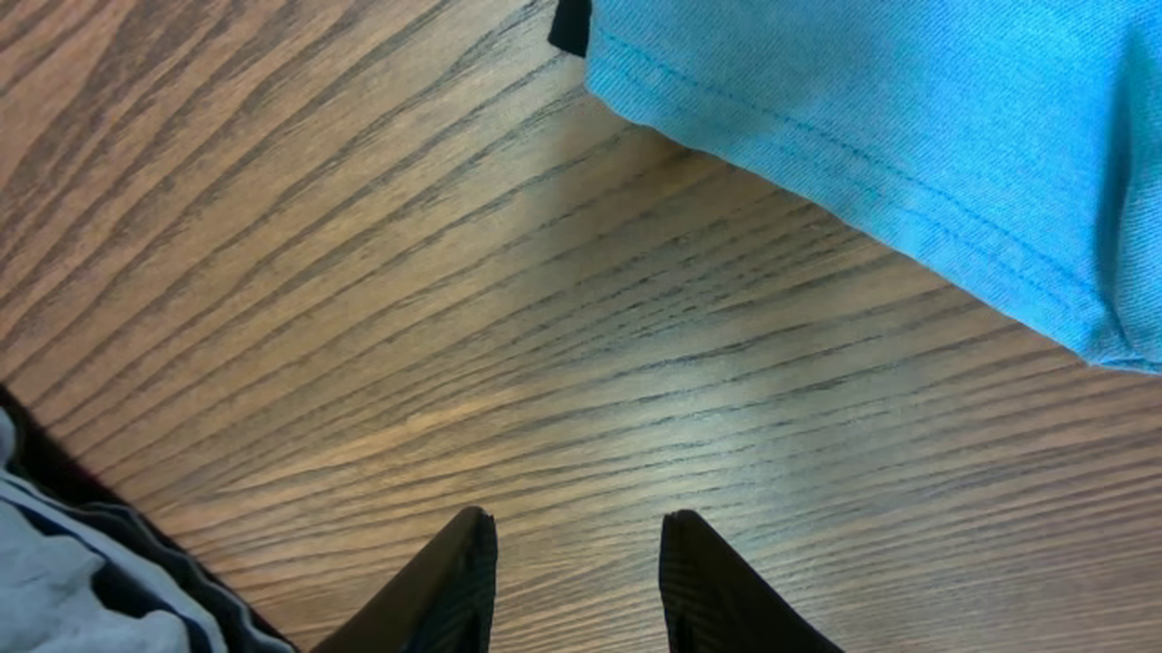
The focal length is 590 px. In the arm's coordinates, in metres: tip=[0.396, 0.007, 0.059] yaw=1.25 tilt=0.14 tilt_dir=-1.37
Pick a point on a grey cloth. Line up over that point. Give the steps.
Grey cloth: pixel (55, 615)
Where the gripper would land: (608, 339)
Offset right in the image ≈ -0.195 m
Offset up in the image ≈ -0.120 m
Image right, in the arm's axes = (cos(yaw), sin(yaw)) = (cos(1.25), sin(1.25)) = (0.315, 0.949)
Image up, in the arm's axes = (-sin(yaw), cos(yaw)) = (-0.949, 0.315)
Move = offset right × image right + offset up × image up = -0.195 × (0.315, 0.949) + (-0.120) × (-0.949, 0.315) = (0.052, -0.223) m
Target = tip + move = (0.396, 0.007) + (0.052, -0.223) = (0.448, -0.216) m
Length of the move = √(0.052² + (-0.223)²) = 0.229 m
Lined up before the move (within 0.02 m)? 0.229 ≥ 0.02, so no
